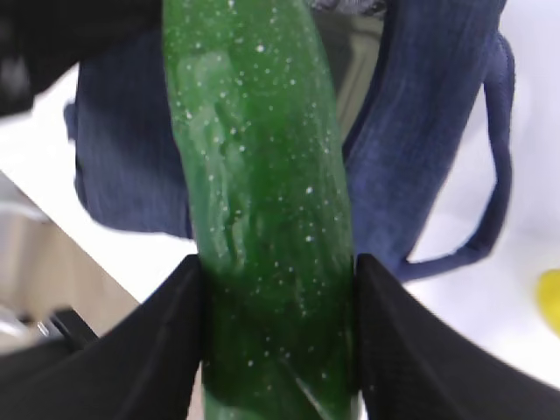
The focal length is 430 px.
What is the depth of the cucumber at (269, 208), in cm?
10.7
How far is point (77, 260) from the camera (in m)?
1.58
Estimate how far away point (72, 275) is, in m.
1.60
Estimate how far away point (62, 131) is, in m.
0.52
